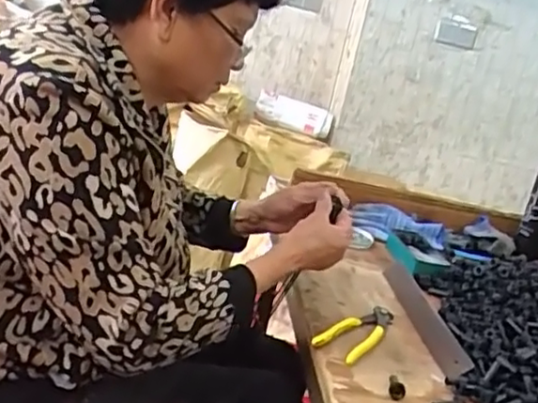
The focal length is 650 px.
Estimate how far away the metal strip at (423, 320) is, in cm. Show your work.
Opposite edges: (390, 265), (462, 374)
Real size ≈ 18.8 cm
Size in pixels = √((462 − 390)² + (374 − 265)²) = 131 px
Depth = focal length × real size ÷ size in pixels = 650 × 18.8 ÷ 131 = 93.3 cm
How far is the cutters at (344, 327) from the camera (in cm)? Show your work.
Opposite edges: (315, 348), (382, 307)
Real size ≈ 10.2 cm
Size in pixels = √((382 − 315)² + (348 − 307)²) = 79 px
Depth = focal length × real size ÷ size in pixels = 650 × 10.2 ÷ 79 = 83.9 cm
